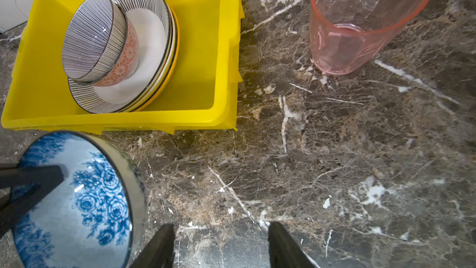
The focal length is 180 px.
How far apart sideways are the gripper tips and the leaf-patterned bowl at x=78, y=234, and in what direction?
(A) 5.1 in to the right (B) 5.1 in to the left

(B)

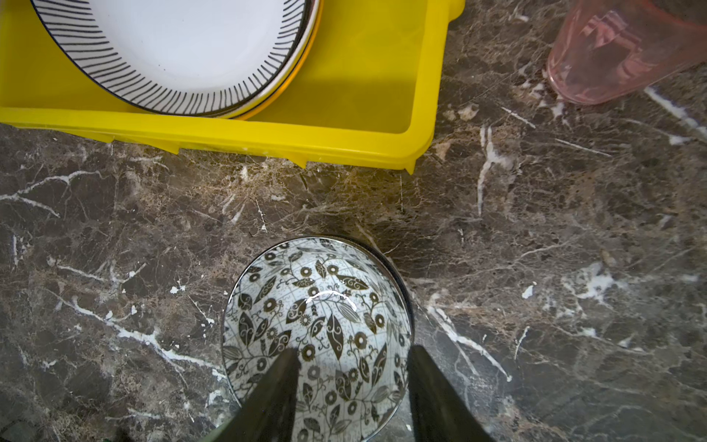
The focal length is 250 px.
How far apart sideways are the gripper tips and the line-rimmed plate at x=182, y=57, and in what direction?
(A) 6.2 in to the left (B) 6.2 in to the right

(A)

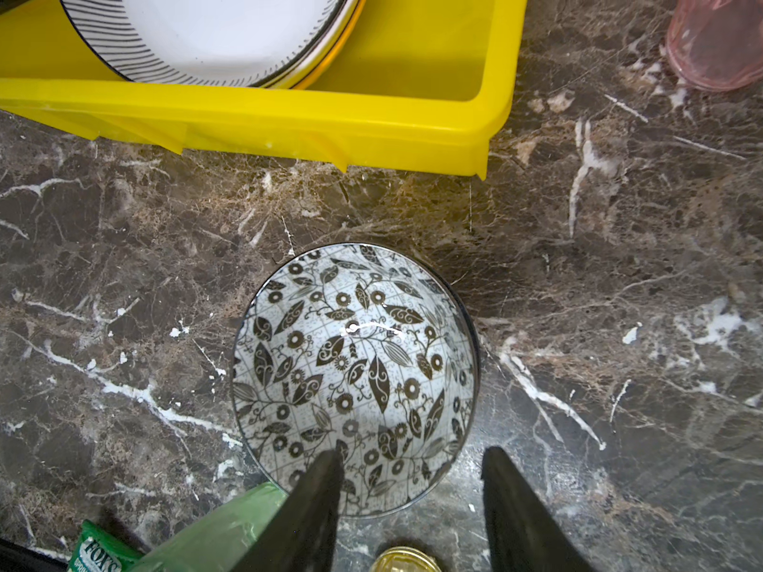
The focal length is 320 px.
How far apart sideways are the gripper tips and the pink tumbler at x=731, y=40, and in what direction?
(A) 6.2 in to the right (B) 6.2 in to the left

(A)

